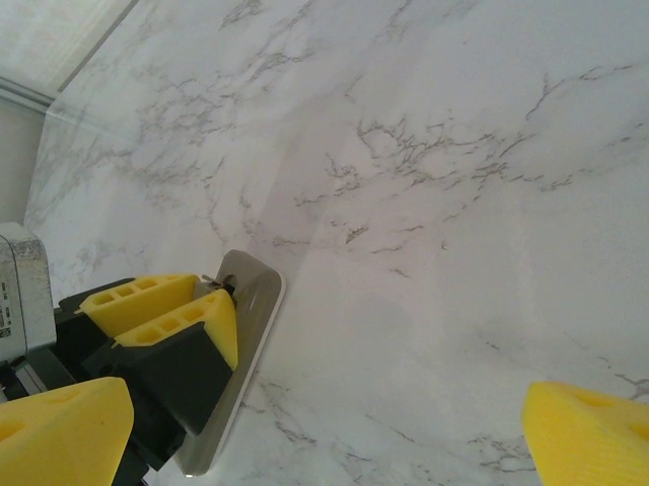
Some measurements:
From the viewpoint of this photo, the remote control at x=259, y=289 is 22.1cm away.
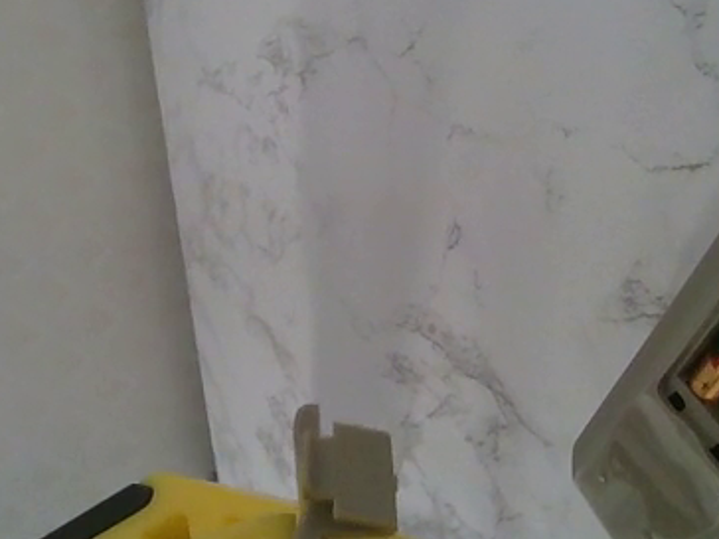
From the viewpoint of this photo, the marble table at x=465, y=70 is 25.7cm away.
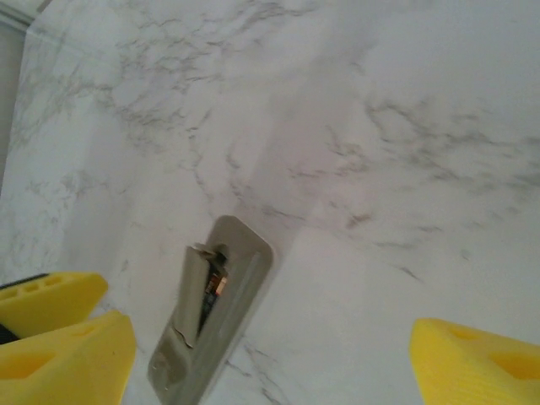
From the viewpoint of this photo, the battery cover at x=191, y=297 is 19.6cm away.
